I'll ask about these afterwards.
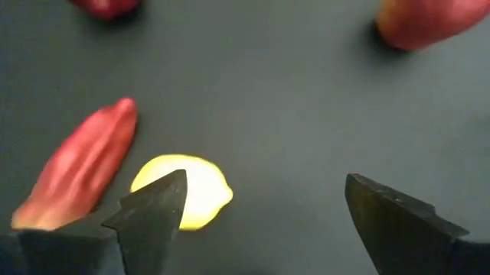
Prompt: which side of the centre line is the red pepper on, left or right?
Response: Left.

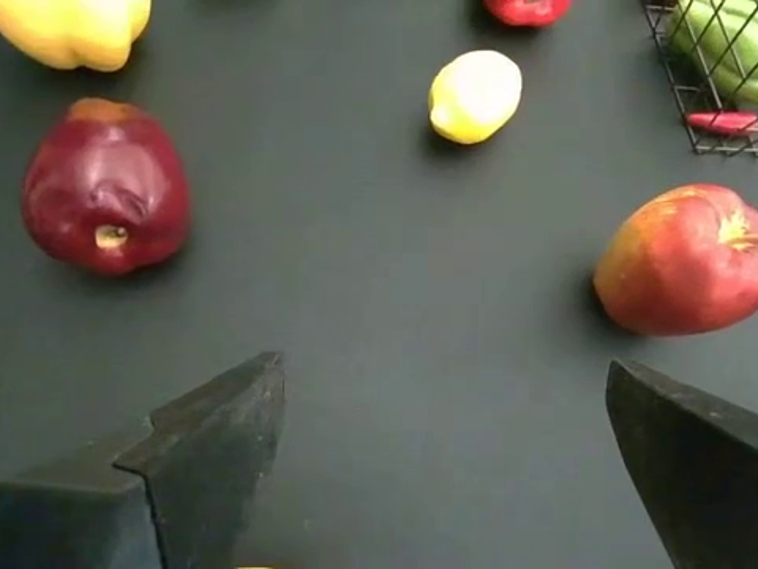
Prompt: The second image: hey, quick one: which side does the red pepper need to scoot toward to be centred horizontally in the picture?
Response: Left.

